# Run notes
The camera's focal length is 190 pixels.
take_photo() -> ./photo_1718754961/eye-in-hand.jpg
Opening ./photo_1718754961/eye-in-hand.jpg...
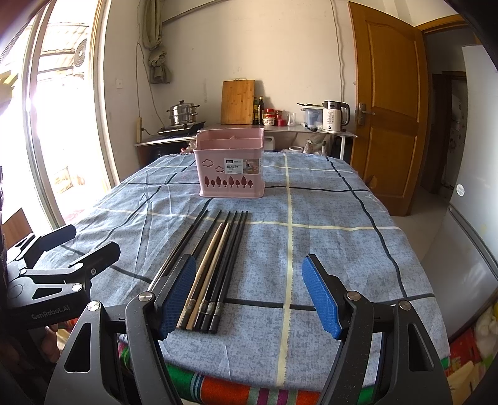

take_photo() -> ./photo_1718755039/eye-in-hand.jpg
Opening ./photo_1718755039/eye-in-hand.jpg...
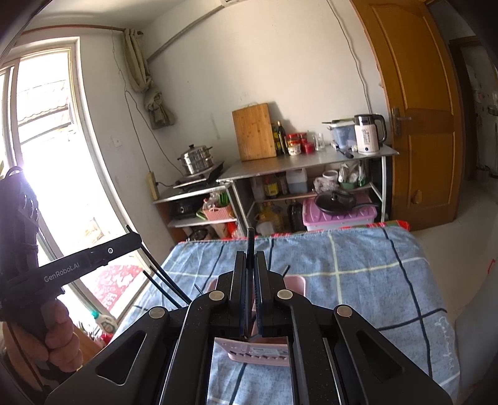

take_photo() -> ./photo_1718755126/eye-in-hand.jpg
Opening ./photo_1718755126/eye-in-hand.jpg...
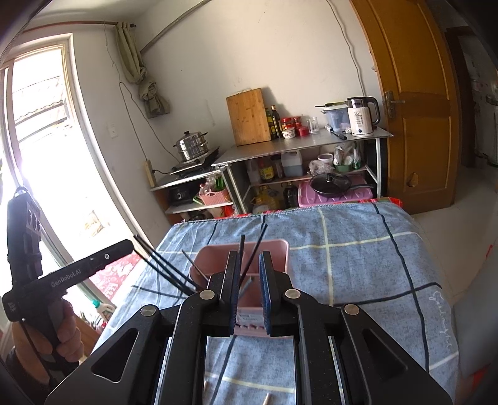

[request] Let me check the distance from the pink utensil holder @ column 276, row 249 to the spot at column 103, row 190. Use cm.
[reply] 150.2 cm
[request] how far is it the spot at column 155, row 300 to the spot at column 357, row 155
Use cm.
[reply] 151.3 cm
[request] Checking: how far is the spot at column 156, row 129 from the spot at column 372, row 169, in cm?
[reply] 188.3 cm
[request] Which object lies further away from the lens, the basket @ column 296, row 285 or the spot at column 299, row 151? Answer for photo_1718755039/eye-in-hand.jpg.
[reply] The spot at column 299, row 151
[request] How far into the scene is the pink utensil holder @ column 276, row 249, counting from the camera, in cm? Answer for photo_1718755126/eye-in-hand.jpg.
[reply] 28.0 cm
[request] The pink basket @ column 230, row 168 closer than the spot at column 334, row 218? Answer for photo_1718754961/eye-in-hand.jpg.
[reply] No
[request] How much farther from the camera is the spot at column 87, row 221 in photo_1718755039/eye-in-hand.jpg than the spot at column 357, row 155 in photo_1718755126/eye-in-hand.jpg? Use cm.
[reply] 169.1 cm
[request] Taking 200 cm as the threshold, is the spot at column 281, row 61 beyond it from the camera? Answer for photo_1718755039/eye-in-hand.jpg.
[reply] No
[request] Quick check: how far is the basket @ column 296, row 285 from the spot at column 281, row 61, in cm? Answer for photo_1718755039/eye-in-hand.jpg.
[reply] 156.7 cm
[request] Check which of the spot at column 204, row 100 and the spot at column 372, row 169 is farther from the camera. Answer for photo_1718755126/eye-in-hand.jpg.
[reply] The spot at column 204, row 100
